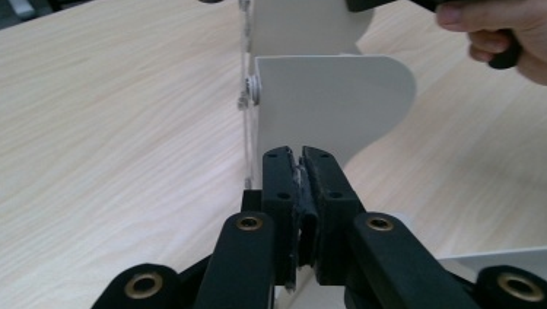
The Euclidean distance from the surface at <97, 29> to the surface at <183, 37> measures 11.2 cm.
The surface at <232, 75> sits 37.7 cm from the camera.
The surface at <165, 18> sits 43.4 cm from the camera.
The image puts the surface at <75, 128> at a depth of 31.1 cm.
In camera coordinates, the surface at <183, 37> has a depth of 41.3 cm.
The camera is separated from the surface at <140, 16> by 43.2 cm.
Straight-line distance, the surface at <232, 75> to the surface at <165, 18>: 14.8 cm.
